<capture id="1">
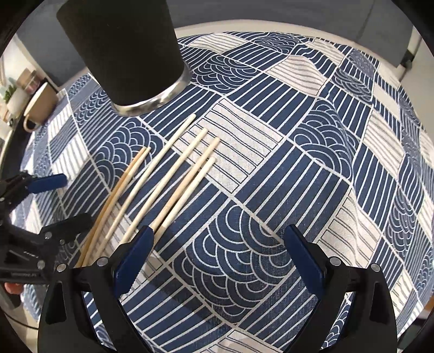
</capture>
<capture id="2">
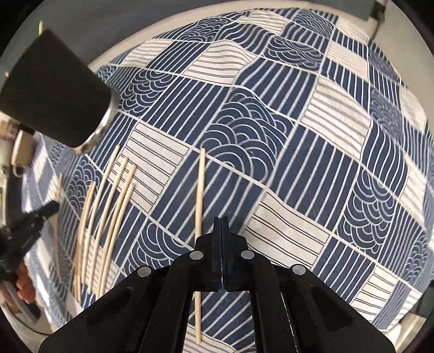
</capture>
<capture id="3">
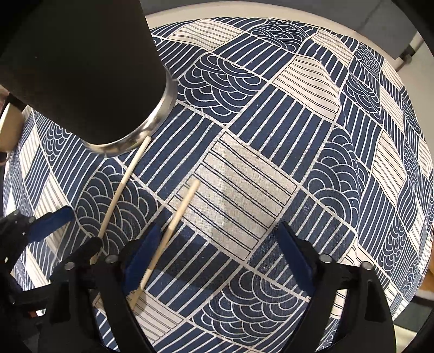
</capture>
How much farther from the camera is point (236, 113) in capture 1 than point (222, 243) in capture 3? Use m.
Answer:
0.037 metres
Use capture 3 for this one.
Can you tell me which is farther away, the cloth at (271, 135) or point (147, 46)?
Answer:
the cloth at (271, 135)
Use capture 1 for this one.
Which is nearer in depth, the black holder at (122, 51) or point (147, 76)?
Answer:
the black holder at (122, 51)
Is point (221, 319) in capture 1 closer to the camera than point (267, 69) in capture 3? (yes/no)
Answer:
yes
